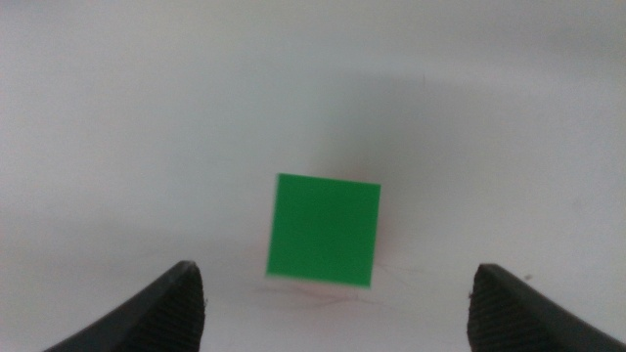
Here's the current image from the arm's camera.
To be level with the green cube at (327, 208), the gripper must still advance 0.084 m.
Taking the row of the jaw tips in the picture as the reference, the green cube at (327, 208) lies above it.
